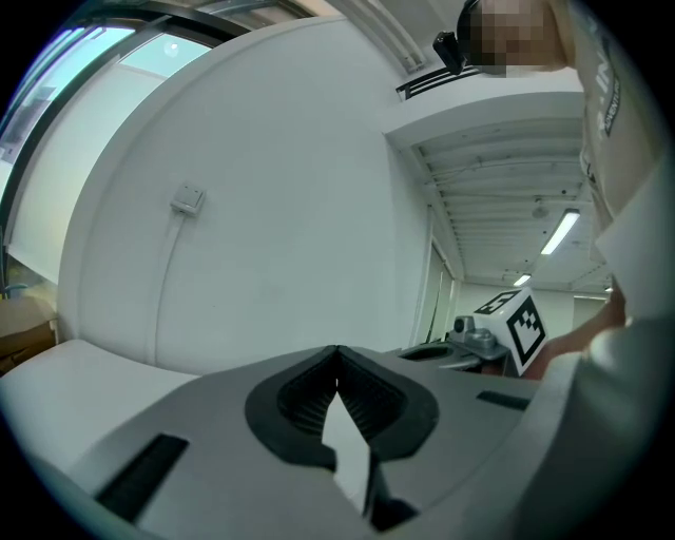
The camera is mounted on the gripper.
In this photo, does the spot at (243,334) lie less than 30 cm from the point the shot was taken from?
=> Nope.
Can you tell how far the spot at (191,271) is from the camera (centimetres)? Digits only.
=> 36.4
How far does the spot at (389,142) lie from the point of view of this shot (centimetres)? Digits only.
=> 104.0
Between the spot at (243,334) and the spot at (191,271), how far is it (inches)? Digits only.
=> 10.2
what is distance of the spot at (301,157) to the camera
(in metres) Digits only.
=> 0.572
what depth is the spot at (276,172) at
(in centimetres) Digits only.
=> 51.5
